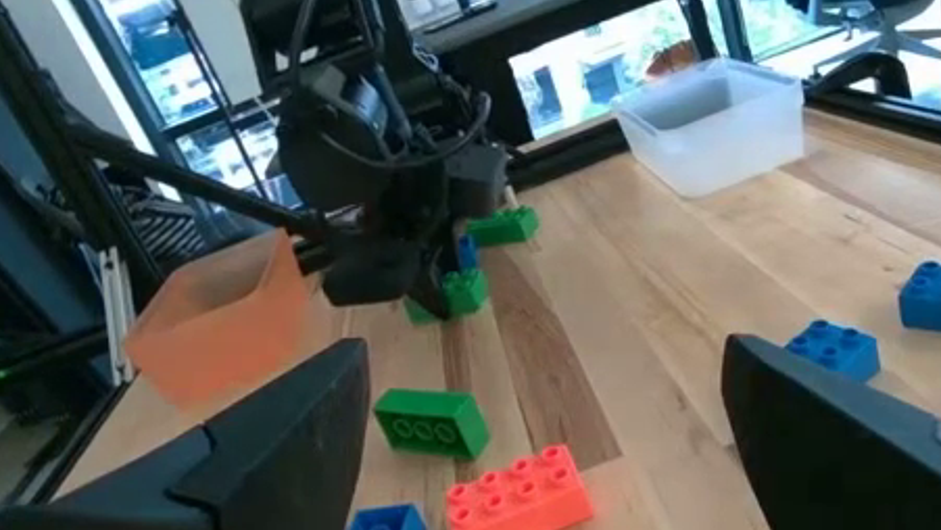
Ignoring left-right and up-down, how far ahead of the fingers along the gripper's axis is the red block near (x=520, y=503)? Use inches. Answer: 6.0 in
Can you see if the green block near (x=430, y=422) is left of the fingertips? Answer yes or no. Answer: yes
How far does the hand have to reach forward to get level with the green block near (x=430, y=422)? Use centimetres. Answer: 23.0 cm
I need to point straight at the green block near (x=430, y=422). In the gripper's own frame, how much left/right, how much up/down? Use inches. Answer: left by 1.7 in / down by 6.8 in
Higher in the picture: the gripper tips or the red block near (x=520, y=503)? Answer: the gripper tips
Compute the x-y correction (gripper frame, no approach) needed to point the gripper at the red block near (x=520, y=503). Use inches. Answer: right by 0.2 in / down by 6.4 in
